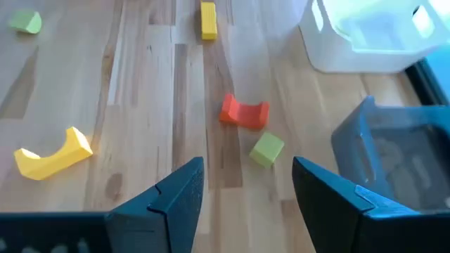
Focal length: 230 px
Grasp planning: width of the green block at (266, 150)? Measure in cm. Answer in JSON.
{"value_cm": 3.0}
